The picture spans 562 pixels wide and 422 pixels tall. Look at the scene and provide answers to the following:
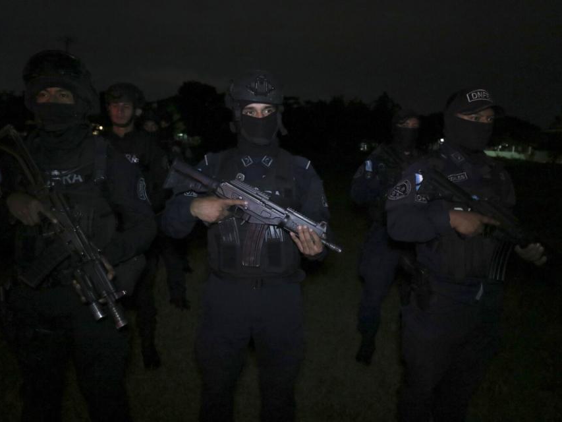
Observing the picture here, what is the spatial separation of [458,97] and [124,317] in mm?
2700

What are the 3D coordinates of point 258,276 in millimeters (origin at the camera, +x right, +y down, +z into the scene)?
(-145, 424, 2548)

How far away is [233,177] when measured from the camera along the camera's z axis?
8.72 feet

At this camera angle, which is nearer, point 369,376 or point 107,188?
point 107,188

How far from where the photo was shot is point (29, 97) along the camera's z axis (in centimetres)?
241

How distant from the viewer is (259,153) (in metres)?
2.74

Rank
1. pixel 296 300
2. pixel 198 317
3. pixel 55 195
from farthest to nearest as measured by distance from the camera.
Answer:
pixel 198 317 > pixel 296 300 > pixel 55 195

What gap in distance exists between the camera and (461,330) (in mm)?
2669

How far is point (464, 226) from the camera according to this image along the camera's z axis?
8.40 ft

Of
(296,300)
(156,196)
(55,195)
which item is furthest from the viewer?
(156,196)

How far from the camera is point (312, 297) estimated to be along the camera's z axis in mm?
5923

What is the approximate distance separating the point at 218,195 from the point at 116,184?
649mm

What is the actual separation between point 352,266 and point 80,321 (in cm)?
569

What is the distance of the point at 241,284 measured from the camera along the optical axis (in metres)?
2.56

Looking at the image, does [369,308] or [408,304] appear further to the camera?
[369,308]

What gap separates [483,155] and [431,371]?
158cm

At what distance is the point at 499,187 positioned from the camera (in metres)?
2.82

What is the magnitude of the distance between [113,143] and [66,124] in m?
1.60

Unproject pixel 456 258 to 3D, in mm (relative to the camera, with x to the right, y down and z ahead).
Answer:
(1164, 317, 2652)

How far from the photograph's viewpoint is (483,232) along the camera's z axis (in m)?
2.65

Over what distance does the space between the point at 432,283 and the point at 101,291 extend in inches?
83.2

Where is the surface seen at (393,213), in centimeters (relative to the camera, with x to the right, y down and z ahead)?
(77, 2, 272)
